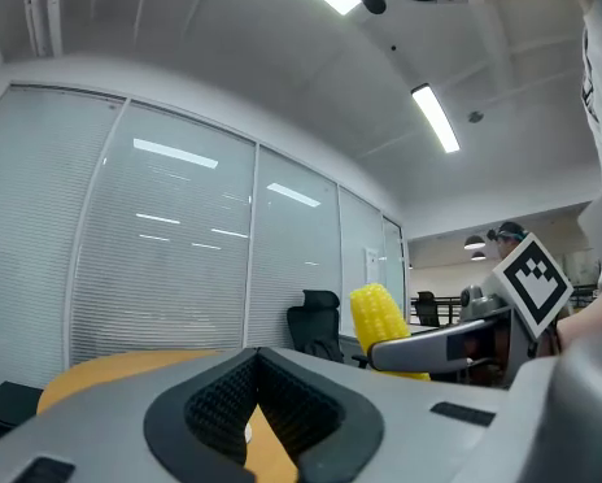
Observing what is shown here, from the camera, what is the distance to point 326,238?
1961 millimetres

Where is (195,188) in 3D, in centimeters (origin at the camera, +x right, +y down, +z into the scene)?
(-69.0, -36.5, 116.2)

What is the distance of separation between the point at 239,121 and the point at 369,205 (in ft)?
6.608

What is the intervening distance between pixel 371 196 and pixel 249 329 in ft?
8.315

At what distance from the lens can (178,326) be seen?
932mm

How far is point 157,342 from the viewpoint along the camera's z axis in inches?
32.70

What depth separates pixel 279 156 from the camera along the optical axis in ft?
5.762

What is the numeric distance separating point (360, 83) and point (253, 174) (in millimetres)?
2040

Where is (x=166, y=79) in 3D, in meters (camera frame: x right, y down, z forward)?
(-1.015, -1.383, 1.120)

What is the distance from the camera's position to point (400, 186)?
154.85 inches

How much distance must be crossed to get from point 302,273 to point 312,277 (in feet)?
0.366

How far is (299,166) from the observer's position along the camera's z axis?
191.1 centimetres

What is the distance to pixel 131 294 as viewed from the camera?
2.597 ft

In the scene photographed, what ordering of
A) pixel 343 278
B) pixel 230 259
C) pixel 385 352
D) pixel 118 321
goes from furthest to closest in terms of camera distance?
1. pixel 343 278
2. pixel 230 259
3. pixel 118 321
4. pixel 385 352

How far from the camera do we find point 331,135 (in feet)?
8.263

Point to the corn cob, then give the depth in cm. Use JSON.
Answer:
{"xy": [376, 313], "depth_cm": 18.1}

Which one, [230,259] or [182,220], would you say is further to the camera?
[230,259]

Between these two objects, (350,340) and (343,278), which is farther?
(343,278)
